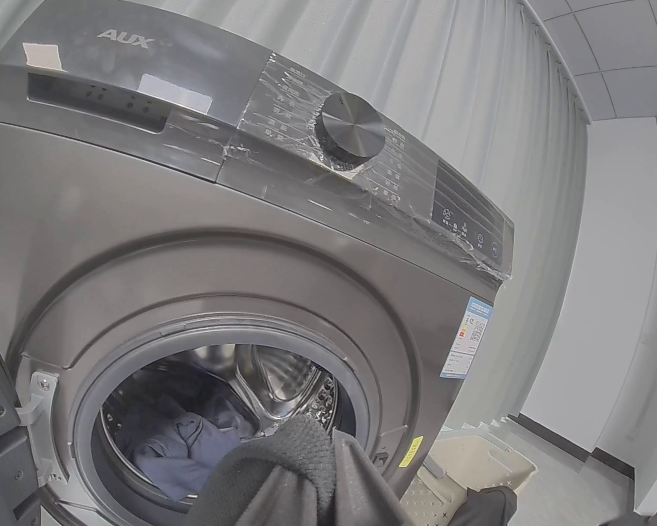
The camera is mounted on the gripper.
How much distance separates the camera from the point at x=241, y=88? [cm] ~17.4 centimetres
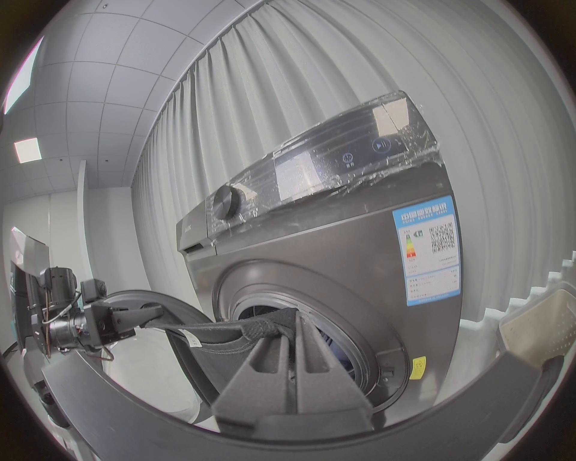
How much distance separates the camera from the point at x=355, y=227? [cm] ~16.4 centimetres
